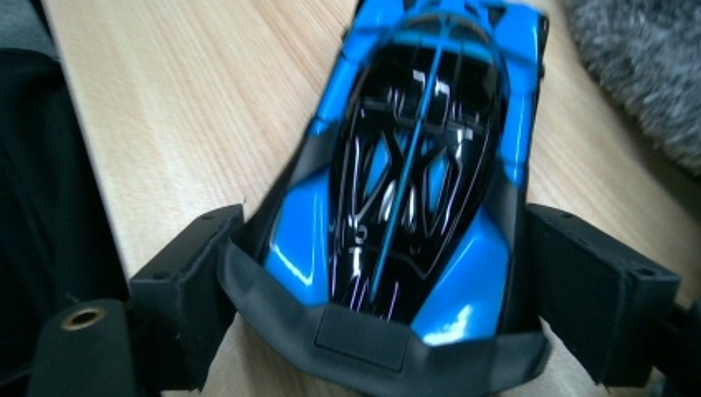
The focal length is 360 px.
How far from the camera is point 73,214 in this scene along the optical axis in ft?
0.506

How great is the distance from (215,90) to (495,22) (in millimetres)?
104

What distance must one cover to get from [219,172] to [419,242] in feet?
0.258

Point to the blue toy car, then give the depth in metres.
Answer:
(417, 166), 0.082 metres

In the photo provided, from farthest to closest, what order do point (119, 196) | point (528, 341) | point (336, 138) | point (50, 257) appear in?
1. point (50, 257)
2. point (119, 196)
3. point (336, 138)
4. point (528, 341)

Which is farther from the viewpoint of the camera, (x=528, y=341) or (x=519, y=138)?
(x=519, y=138)

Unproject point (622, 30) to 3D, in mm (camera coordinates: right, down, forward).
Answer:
(102, -62, 133)

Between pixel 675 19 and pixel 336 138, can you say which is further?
pixel 675 19

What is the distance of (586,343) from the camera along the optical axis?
6.6cm

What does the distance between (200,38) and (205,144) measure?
5.7 cm

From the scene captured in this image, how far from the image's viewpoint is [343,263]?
7.6cm

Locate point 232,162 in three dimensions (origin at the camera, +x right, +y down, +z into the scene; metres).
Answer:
(-0.041, -0.012, 0.126)

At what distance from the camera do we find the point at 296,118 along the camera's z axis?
135mm

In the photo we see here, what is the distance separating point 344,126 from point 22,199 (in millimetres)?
163

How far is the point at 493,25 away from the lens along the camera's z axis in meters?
0.118

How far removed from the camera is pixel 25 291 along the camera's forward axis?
0.143m

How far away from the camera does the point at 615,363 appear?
6.1cm

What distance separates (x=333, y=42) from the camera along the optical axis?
153mm
